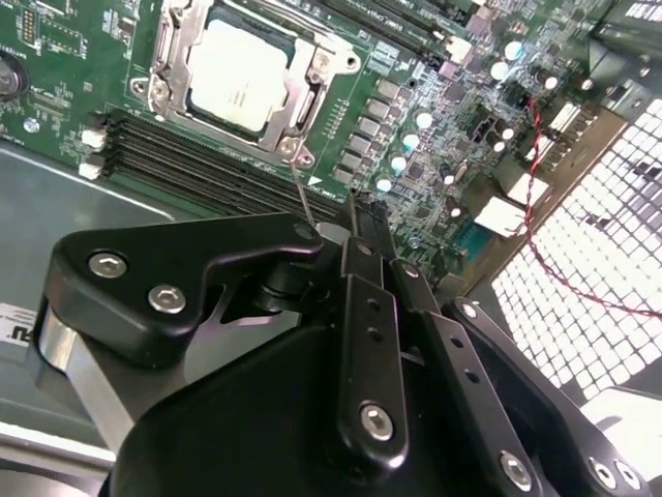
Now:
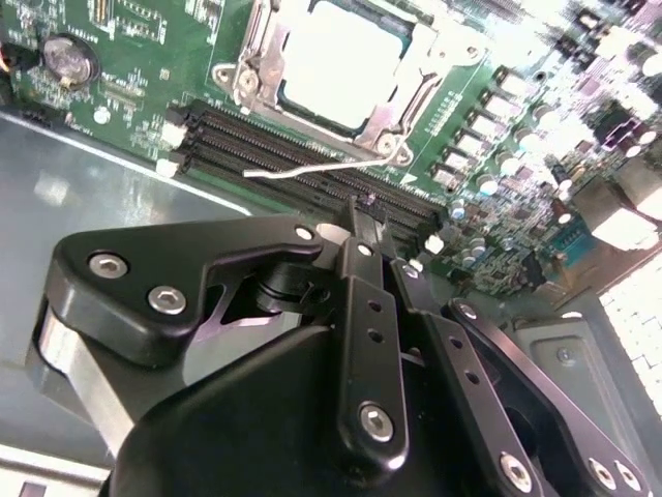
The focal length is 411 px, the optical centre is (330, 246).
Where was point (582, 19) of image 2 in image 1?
[435, 33]
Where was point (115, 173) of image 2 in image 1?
[46, 180]
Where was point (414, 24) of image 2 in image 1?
[295, 38]
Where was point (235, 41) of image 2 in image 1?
[147, 56]
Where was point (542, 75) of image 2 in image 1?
[414, 82]
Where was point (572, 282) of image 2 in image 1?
[472, 274]
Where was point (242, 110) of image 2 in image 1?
[157, 117]
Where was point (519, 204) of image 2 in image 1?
[418, 203]
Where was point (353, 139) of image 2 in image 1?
[257, 142]
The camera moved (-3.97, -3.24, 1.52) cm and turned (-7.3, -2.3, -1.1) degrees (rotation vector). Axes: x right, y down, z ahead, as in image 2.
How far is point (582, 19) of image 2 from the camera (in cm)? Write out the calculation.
Match in image 1: (435, 33)
Lens distortion: small
Without the rotation = (435, 33) rotated by (7.3, 2.3, 1.1) degrees = (467, -39)
Disparity in x = 467 − 582 = -115 px
Pixels from centre = 467 − 330 = 137 px
Depth = (focal length × move right − pixels from centre × move ahead) / disparity = (411 × (-3.97) − 137 × 1.52) / (-115) = (-1631.67 − 208.24) / (-115) = -1839.91 / (-115) = 16.0 cm
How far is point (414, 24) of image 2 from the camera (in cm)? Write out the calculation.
Match in image 1: (295, 38)
Lens distortion: small
Without the rotation = (295, 38) rotated by (7.3, 2.3, 1.1) degrees = (314, -33)
Disparity in x = 314 − 414 = -100 px
Pixels from centre = 314 − 330 = -16 px
Depth = (focal length × move right − pixels from centre × move ahead) / disparity = (411 × (-3.97) − (-16) × 1.52) / (-100) = (-1631.67 − (-24.32)) / (-100) = -1607.35 / (-100) = 16.1 cm
